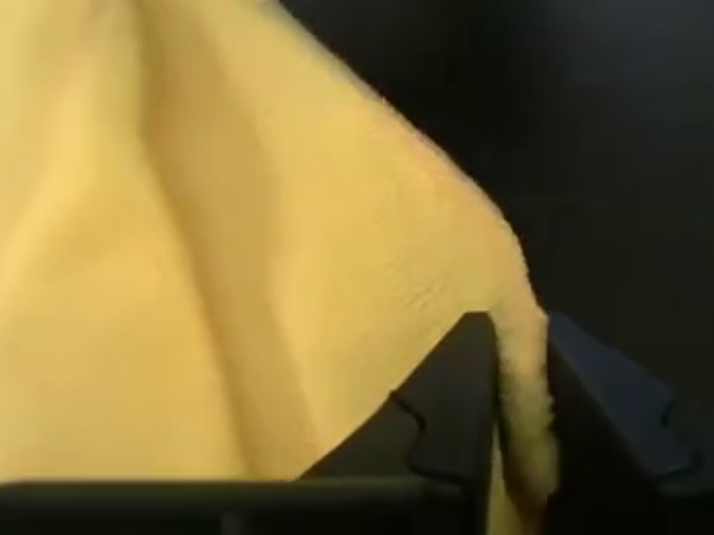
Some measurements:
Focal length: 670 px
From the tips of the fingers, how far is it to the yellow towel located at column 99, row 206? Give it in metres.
Approx. 0.094 m
